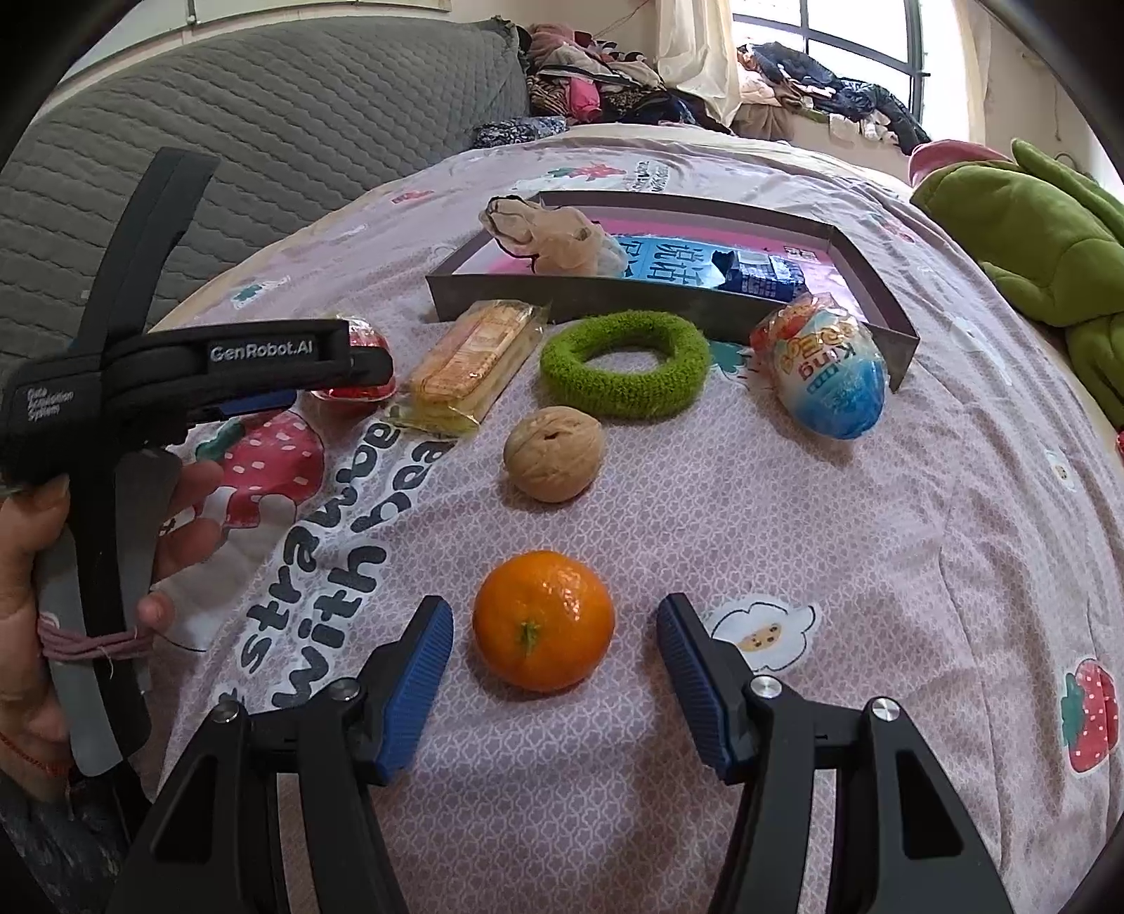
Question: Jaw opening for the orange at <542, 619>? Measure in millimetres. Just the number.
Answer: 37

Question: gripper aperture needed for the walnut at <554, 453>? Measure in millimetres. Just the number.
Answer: 32

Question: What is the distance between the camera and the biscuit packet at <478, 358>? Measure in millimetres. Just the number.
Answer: 185

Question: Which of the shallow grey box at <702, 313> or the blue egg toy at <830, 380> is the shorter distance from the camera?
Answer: blue egg toy

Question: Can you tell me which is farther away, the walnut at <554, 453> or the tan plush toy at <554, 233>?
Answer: tan plush toy

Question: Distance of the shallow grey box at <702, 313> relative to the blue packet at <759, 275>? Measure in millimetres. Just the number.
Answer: 58

